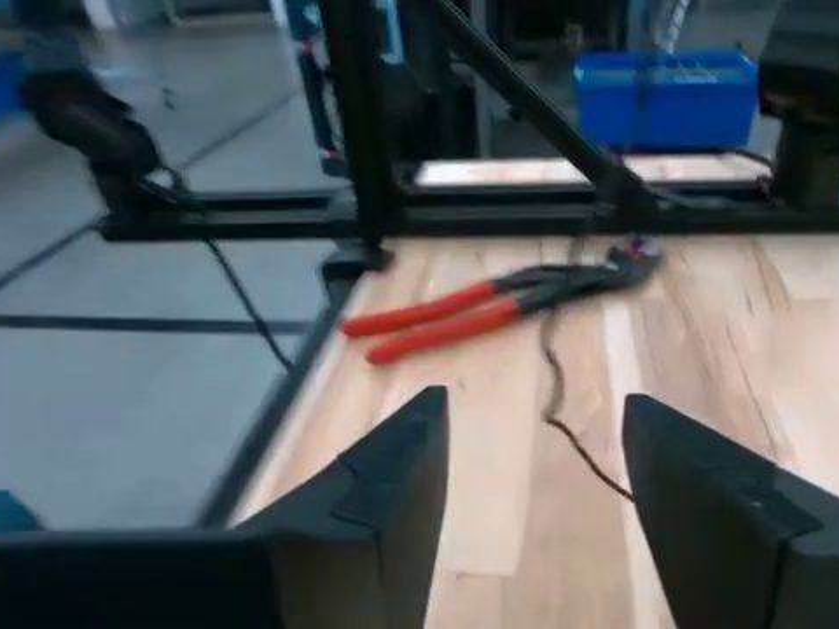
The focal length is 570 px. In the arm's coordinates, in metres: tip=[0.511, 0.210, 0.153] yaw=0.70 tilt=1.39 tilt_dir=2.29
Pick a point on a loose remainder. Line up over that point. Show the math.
Loose remainder: at (577, 446)
Where the gripper would land: below the picture
Offset right in the picture ~ 0.022 m
Offset up in the picture ~ 0.133 m
Picture right, in the arm's axes = (cos(yaw), sin(yaw)) = (cos(0.70), sin(0.70)) = (0.765, 0.644)
Picture up, in the arm's axes = (-sin(yaw), cos(yaw)) = (-0.644, 0.765)
Move = offset right * picture right + offset up * picture up = 0.022 * (0.765, 0.644) + 0.133 * (-0.644, 0.765) = (-0.069, 0.116) m
Goal = tip + move = (0.511, 0.210) + (-0.069, 0.116) = (0.442, 0.326) m
Length of the move = sqrt((-0.069)**2 + 0.116**2) = 0.135 m
Lined up before the move (within 0.02 m)? 0.135 >= 0.02, so no
